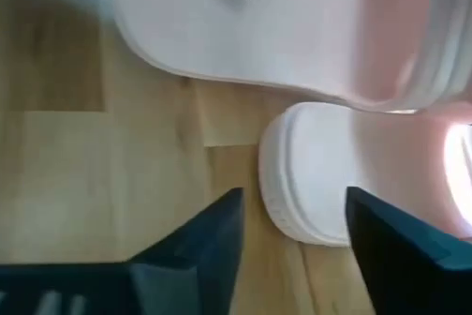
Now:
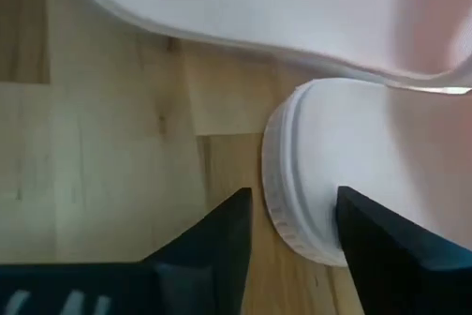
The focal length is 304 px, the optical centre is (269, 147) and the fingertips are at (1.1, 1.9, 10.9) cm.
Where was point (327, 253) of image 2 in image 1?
[309, 233]
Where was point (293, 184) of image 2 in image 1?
[286, 182]
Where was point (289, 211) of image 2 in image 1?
[283, 201]
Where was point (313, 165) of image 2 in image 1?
[300, 168]
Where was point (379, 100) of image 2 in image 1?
[346, 120]
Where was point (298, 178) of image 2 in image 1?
[290, 178]
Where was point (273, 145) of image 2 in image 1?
[270, 154]
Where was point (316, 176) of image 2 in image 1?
[302, 176]
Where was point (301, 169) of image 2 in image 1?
[292, 171]
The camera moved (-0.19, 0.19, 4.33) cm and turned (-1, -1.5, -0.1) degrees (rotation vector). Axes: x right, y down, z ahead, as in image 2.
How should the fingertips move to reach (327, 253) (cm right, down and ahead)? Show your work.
Match in image 1: (309, 233)
Lens distortion: small
Without the rotation = (309, 233) rotated by (1, 1.5, 0.1) degrees = (317, 228)
Disparity in y = 228 - 253 = -25 px
Pixels from centre = 228 - 147 = 81 px
Depth = (focal length × move down - pixels from centre × move ahead) / disparity = (304 × 0.19 - 81 × 4.33) / (-25) = (57.76 - 350.73) / (-25) = -292.97 / (-25) = 11.7 cm
Right of the camera = (x - centre x) × depth / focal length = (327 - 269) × 11.7 / 304 = 2.2 cm
Down from the camera = (y - centre y) × depth / focal length = (253 - 147) × 11.7 / 304 = 4.1 cm
Offset = (right, down, depth) - fingertips = (2.2, 4.1, 11.7) - (1.1, 1.9, 10.9) = (1.1, 2.2, 0.8) cm
Between the fingers? no
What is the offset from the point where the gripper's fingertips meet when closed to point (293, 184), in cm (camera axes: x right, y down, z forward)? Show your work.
Match in image 1: (286, 182)
Lens distortion: too large to triangulate
Estimated depth ≈ 10.8 cm
Right of the camera = (x - centre x) × depth / focal length = (293 - 269) × 10.8 / 304 = 0.9 cm
Down from the camera = (y - centre y) × depth / focal length = (184 - 147) × 10.8 / 304 = 1.3 cm
Offset = (right, down, depth) - fingertips = (0.9, 1.3, 10.8) - (1.1, 1.9, 10.9) = (-0.2, -0.6, -0.1) cm
Between the fingers? yes
